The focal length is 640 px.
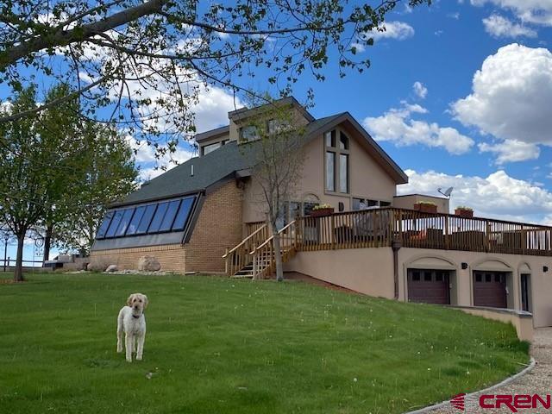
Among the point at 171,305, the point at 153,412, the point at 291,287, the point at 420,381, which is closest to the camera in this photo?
the point at 153,412

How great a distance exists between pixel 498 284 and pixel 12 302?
17152 millimetres

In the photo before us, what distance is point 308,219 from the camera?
2286cm

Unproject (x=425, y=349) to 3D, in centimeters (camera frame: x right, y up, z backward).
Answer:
(258, -246, -1108)

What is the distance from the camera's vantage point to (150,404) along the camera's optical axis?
268 inches

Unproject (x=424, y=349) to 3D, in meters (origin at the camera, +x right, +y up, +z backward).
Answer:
(2.56, -2.46, -11.07)

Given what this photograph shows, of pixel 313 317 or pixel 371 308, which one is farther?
pixel 371 308

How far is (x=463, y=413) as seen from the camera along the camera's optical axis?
7.55 meters

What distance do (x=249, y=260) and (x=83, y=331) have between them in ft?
46.8

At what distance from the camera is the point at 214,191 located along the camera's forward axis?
82.3ft

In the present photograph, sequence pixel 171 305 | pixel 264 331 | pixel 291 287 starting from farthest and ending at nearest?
pixel 291 287 > pixel 171 305 > pixel 264 331

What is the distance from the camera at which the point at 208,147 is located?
123ft

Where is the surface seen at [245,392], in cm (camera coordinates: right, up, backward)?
(-35, -214, -739)

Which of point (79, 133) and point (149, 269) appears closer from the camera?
point (79, 133)

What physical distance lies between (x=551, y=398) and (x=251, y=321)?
513 cm

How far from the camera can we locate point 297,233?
2319cm

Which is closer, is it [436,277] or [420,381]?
[420,381]

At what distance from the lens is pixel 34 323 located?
34.8 feet

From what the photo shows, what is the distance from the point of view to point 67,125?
11.0 meters

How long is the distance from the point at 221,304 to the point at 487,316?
23.8 feet

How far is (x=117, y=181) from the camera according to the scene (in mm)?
16781

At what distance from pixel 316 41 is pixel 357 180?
1842 centimetres

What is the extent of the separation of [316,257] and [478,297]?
588cm
